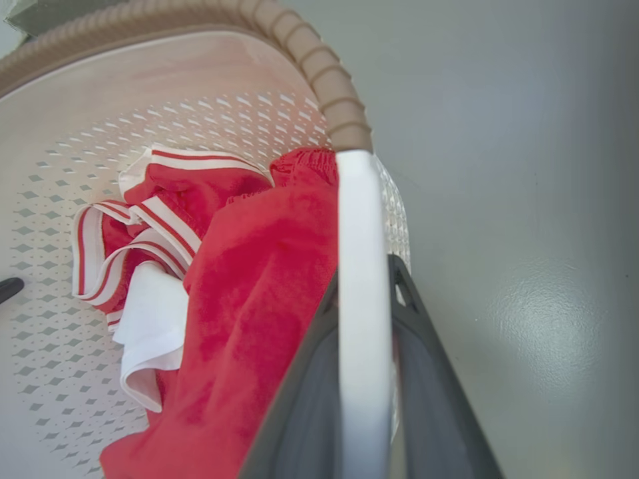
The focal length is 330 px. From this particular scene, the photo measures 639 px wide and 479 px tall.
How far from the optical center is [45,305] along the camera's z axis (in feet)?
0.82

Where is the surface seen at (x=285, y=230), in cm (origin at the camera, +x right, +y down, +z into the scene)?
(-1.5, -0.4, 14.7)

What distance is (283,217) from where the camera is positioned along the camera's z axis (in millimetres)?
146

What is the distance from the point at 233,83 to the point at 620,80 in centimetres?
29.7

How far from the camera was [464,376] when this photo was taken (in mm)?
244

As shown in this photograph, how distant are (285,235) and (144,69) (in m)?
0.12

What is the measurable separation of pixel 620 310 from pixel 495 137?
0.544 feet

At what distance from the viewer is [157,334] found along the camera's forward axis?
0.686 feet

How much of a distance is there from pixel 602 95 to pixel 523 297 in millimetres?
178

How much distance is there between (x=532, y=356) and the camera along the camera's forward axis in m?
0.23

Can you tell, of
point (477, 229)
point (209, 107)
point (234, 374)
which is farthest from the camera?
point (477, 229)

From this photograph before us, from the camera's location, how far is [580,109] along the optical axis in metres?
0.24

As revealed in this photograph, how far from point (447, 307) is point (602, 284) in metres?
0.11

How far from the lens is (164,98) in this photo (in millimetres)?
195

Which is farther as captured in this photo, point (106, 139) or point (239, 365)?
point (106, 139)

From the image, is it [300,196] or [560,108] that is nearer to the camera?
[300,196]

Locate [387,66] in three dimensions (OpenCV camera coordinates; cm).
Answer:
(7.3, -18.4, 33.7)

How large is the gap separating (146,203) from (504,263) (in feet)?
0.86

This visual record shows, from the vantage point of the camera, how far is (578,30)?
25.3 cm

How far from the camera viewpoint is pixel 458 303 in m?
0.26

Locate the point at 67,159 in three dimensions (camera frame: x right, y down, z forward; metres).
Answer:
(-0.168, -0.053, 0.232)

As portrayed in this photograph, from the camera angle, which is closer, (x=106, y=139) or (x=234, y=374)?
(x=234, y=374)

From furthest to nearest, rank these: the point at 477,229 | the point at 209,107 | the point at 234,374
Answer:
the point at 477,229, the point at 209,107, the point at 234,374
